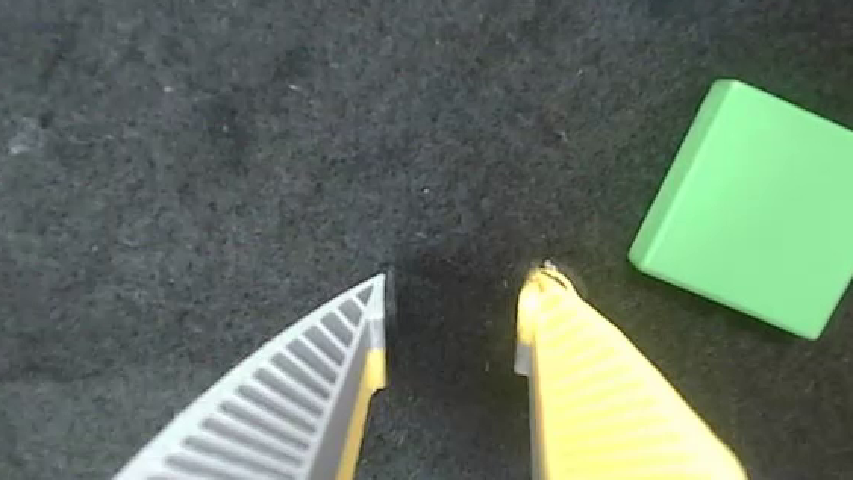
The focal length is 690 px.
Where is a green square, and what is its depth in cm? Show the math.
Position in the image: (770, 209)
Edge pixels: (728, 306), (815, 114)
Apparent size = √((815 - 728)² + (306 - 114)²) = 211 px
True size ≈ 3.8 cm
Depth = focal length × true size / apparent size = 690 × 3.8 / 211 = 12.4 cm
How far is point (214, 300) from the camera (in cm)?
14.4
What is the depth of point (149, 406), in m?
0.150
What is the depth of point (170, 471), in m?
0.086
